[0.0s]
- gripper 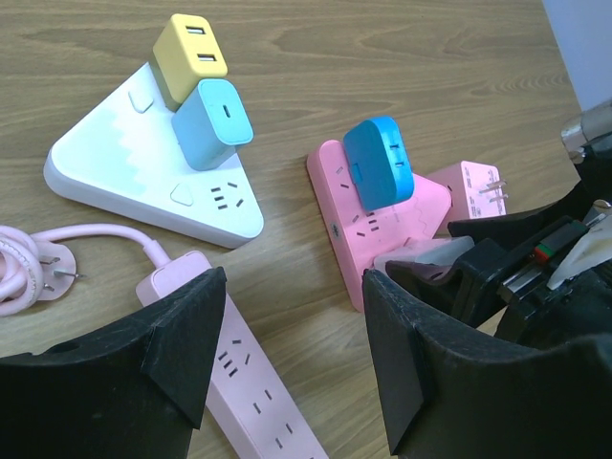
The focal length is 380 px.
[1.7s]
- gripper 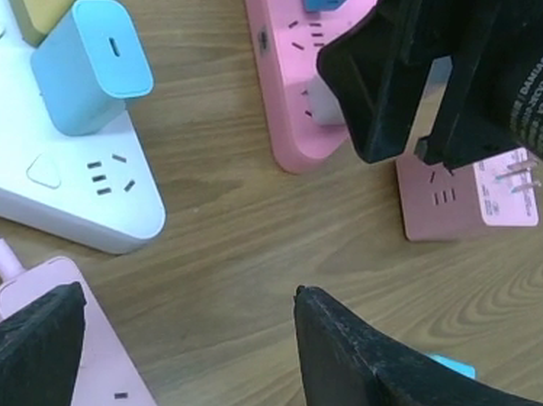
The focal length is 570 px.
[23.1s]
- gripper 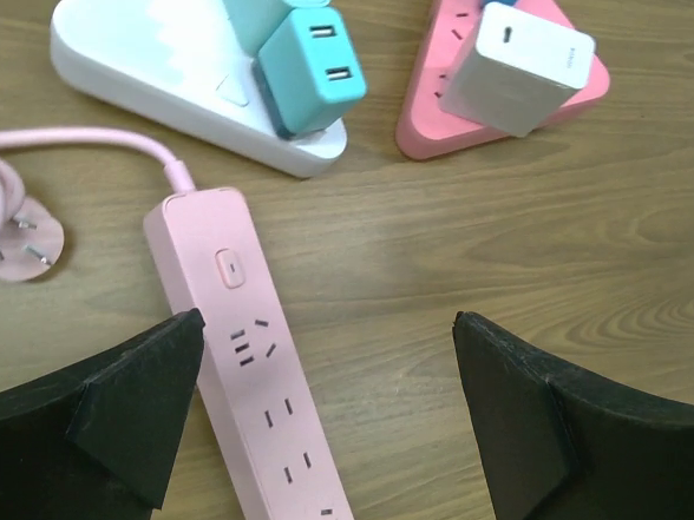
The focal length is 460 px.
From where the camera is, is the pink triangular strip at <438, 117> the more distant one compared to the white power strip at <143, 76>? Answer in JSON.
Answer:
{"answer": true}
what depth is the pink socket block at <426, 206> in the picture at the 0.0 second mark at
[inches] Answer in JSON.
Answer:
{"answer_in": 13.1}
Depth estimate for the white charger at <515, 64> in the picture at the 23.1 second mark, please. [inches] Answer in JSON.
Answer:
{"answer_in": 8.2}
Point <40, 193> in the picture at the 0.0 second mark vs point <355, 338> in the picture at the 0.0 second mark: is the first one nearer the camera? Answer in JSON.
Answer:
{"answer": true}
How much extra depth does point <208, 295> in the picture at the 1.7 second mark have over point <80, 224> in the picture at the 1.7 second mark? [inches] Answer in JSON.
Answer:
{"answer_in": 2.5}
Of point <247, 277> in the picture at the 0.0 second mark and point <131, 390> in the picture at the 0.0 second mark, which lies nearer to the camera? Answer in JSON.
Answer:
{"answer": "point <131, 390> in the picture at the 0.0 second mark"}
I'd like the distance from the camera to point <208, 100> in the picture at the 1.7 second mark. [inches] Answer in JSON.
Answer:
{"answer_in": 13.1}
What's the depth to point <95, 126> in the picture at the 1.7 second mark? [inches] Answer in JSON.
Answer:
{"answer_in": 9.5}
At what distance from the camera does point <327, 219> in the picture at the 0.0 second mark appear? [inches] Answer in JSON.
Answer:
{"answer_in": 12.6}
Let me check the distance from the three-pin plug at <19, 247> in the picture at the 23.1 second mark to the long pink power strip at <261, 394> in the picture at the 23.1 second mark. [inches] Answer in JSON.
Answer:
{"answer_in": 4.9}
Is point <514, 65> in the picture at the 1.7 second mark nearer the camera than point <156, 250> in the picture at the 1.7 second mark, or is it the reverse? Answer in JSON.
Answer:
{"answer": "point <514, 65> in the picture at the 1.7 second mark"}
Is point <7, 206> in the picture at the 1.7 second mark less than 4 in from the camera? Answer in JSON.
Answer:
{"answer": false}
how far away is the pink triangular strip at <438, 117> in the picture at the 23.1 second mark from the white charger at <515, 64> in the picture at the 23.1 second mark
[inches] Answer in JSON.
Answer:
{"answer_in": 2.3}
